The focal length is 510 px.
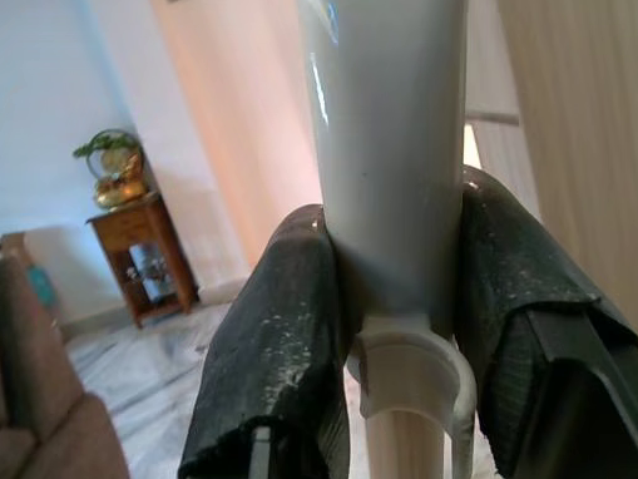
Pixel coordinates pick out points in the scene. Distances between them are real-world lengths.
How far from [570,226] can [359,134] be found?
3.531 ft

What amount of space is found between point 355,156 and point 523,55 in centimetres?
101.1

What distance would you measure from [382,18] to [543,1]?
40.23 inches

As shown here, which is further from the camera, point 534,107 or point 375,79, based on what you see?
point 534,107

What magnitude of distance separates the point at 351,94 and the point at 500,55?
1.05 metres

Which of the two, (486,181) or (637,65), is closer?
(486,181)

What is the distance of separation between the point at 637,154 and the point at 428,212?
3.572 feet

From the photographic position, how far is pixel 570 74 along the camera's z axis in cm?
93.6

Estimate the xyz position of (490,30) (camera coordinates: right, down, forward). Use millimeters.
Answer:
(348, -422, 1004)

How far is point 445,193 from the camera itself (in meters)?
0.07

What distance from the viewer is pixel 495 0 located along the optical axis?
919 millimetres

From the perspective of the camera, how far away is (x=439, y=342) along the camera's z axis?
7.1 cm

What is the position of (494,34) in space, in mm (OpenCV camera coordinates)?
(349, -407, 986)

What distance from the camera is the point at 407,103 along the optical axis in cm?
6.5

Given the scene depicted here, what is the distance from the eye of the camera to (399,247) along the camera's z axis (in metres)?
0.07

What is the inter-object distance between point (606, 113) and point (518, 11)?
0.26 meters

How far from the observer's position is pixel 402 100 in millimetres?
65

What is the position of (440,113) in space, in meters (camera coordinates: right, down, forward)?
(0.016, -0.017, 0.067)

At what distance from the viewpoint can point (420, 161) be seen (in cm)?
6.8

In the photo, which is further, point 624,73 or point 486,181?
point 624,73

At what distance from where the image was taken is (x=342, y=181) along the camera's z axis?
72 millimetres
